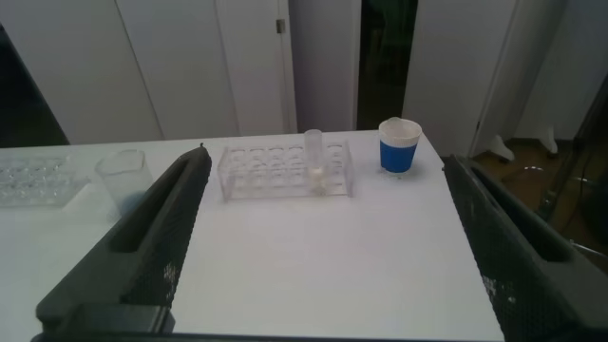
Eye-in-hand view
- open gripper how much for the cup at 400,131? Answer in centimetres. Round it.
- Probably around 6cm.
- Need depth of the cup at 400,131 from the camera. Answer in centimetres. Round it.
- That's 57cm.
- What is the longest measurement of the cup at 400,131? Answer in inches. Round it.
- Probably 4in.
